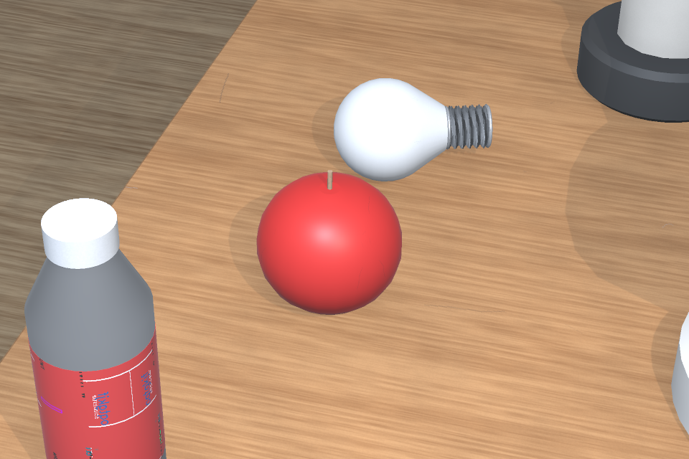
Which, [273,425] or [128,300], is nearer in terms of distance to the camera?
[128,300]

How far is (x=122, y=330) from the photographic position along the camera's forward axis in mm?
598

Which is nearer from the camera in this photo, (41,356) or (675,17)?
(41,356)

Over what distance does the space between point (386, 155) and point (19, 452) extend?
0.268 meters

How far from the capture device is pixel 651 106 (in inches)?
35.76

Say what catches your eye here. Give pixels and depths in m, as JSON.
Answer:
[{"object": "bulb", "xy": [402, 129], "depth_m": 0.824}]

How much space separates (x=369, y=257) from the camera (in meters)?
0.726

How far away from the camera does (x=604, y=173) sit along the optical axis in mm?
872

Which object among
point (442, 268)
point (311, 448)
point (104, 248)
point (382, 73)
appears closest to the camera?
point (104, 248)

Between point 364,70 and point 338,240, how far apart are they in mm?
268

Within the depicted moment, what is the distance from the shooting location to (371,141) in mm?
825

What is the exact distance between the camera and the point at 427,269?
31.33 inches

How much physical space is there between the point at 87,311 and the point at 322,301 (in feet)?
0.555

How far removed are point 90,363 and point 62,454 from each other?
5.8 centimetres

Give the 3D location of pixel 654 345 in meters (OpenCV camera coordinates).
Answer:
(0.157, 0.059, 0.748)

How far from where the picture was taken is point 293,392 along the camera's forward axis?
2.351ft

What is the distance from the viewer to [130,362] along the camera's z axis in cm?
60.9

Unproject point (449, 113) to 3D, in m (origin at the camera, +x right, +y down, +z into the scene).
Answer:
(0.060, -0.066, 0.845)
